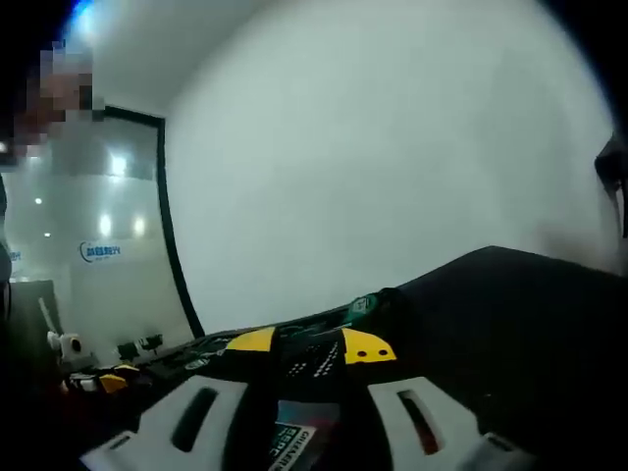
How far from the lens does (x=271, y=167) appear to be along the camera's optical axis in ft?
2.176

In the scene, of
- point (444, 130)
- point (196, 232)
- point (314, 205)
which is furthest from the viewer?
point (196, 232)

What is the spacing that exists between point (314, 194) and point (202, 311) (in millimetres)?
801

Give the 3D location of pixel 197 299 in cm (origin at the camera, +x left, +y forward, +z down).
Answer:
(58.0, 89.2, 32.0)

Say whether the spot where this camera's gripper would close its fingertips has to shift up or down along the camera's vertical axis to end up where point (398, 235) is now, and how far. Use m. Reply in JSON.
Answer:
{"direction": "up", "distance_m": 0.056}

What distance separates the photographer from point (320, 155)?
0.585m

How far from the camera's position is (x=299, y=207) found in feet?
2.047

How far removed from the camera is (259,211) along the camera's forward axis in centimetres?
69.1

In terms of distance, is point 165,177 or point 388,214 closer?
point 388,214

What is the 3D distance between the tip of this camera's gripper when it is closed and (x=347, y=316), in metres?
0.208

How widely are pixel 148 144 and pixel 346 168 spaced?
4.353ft

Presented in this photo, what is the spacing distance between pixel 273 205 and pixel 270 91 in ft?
1.533

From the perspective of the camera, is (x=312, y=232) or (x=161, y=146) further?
(x=161, y=146)

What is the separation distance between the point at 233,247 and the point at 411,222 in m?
0.624

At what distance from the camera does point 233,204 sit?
0.745 metres

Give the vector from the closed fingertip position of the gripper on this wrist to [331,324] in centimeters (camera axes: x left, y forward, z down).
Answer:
(-1.9, 19.9, 9.3)

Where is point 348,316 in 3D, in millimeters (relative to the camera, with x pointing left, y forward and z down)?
(-57, 310, 128)

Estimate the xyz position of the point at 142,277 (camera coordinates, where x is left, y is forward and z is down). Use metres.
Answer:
(0.859, 0.769, 0.207)

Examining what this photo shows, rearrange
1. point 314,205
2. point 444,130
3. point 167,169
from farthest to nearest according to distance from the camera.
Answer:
point 167,169
point 314,205
point 444,130

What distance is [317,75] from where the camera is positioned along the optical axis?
0.568 m

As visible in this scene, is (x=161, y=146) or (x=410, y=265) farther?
(x=161, y=146)

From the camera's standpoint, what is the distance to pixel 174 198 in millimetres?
949

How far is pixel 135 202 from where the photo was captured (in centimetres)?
83.1

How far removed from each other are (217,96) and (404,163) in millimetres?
946

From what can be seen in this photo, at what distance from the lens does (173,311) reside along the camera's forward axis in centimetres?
85.0

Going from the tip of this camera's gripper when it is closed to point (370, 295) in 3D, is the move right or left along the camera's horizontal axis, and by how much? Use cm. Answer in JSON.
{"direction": "right", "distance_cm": 8.6}

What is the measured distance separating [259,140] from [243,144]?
0.081 m
